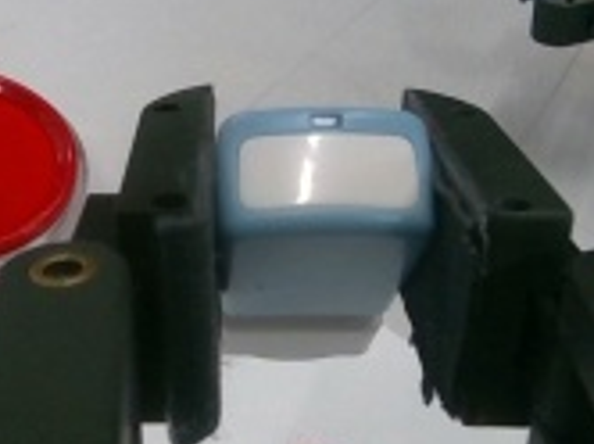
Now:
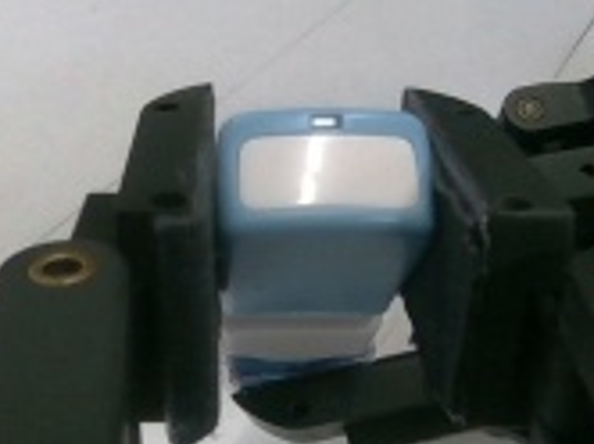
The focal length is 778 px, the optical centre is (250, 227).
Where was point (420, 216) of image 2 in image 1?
moved
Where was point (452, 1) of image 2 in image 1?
out of view
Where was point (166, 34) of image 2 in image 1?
[249, 9]
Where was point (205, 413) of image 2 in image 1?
on the gripper
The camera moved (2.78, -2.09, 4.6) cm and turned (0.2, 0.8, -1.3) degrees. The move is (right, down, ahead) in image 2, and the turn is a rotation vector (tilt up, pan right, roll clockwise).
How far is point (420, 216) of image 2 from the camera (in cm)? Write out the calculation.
Same point in image 1: it moved, so can't triangulate
Depth by eye: about 9.3 cm
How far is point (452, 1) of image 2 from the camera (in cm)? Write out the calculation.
Same point in image 1: out of view, so can't triangulate
Depth by eye: about 36.6 cm
